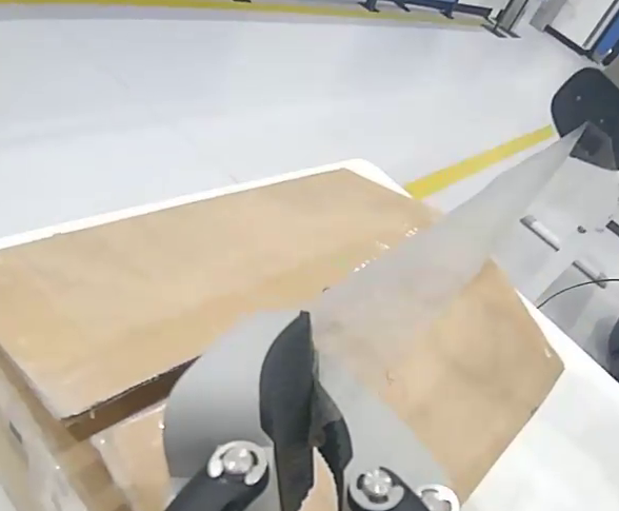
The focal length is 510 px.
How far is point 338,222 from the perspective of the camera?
35.3 cm

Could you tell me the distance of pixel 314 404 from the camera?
0.383ft

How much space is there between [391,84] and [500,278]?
302.3 cm

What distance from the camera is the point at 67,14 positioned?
2.246 m

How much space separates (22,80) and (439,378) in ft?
6.327

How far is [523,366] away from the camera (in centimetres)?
33.6

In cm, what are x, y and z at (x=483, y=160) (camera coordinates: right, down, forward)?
(97.6, -52.1, 295.2)

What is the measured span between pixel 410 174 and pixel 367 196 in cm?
213.3

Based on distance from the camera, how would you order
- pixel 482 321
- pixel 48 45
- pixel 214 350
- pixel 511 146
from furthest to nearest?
pixel 511 146 → pixel 48 45 → pixel 482 321 → pixel 214 350

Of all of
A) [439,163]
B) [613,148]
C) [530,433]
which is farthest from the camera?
[439,163]

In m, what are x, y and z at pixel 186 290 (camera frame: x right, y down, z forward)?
(-0.060, 0.017, 0.250)

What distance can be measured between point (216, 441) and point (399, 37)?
4240mm

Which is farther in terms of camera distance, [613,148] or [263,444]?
[613,148]

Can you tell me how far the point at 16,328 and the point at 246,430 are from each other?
0.151 meters

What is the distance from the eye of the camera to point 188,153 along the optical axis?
1864 millimetres

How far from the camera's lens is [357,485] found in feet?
0.273

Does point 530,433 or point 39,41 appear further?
point 39,41

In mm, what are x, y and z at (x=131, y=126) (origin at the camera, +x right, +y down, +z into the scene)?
(-617, -440, 1837)

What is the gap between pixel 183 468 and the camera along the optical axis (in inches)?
3.75

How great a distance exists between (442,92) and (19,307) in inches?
140.36

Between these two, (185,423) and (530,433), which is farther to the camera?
(530,433)

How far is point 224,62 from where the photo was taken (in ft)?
8.256

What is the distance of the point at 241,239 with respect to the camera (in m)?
0.306
